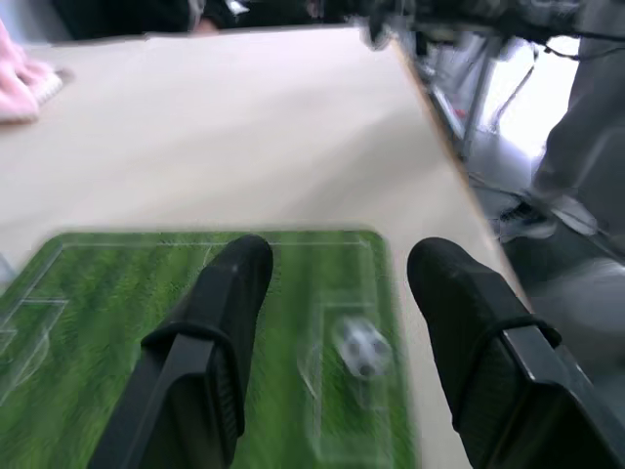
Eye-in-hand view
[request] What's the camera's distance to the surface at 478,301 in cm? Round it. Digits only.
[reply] 7
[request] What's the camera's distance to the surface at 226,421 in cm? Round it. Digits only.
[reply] 7
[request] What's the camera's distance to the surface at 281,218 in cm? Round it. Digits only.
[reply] 27
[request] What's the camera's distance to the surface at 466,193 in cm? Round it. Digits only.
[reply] 28
